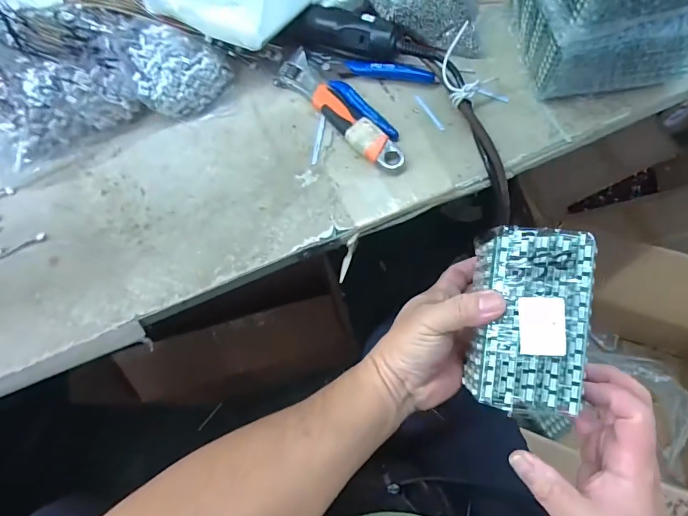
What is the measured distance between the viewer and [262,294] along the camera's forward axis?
33.42 inches

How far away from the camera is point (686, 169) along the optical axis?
0.89 m

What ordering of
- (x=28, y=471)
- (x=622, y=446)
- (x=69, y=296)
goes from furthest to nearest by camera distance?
1. (x=28, y=471)
2. (x=69, y=296)
3. (x=622, y=446)

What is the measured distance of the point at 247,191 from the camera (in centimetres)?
40.3

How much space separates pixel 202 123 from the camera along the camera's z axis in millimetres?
438

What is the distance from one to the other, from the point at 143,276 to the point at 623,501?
16.00 inches

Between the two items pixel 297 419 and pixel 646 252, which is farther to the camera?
pixel 646 252

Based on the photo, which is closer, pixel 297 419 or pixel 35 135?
pixel 297 419

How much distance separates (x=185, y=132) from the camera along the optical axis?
432 millimetres

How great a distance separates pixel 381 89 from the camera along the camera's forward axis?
430mm

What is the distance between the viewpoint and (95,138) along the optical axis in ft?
1.45

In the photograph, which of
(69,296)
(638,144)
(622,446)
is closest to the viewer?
(622,446)

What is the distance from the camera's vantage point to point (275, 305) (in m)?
0.87

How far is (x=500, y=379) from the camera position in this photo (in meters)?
0.30

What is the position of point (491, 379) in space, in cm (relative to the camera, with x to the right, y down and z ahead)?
(10.9, 8.9, 30.0)

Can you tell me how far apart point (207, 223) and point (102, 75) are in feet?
0.54

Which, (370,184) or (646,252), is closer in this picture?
(370,184)

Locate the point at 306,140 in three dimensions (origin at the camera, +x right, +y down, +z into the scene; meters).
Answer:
(-0.035, -0.115, 0.419)

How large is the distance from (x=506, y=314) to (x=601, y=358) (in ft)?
2.68

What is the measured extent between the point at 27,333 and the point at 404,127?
37.1cm

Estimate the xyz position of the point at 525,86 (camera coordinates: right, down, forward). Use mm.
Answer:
(186, -176, 414)

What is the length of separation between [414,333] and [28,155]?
382 mm

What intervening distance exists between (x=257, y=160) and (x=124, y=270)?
15.2 centimetres
